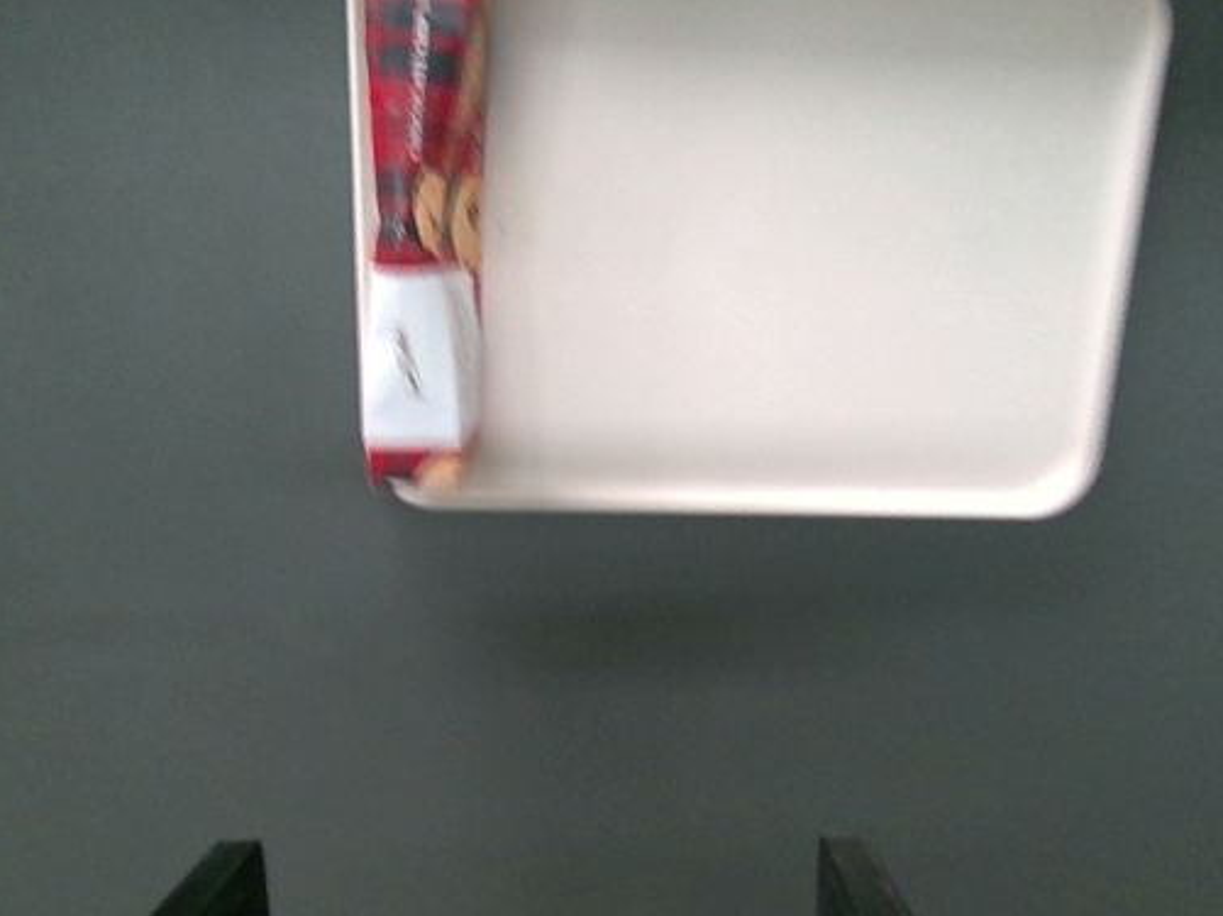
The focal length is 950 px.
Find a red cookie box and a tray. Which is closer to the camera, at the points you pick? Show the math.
Red cookie box: pixel (421, 208), depth ≈ 41.4 cm
Tray: pixel (843, 233), depth ≈ 45.8 cm
Comparison: 41.4 < 45.8
Closer: red cookie box
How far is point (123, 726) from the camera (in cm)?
52.3
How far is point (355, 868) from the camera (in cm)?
54.8
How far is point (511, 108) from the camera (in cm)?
43.8
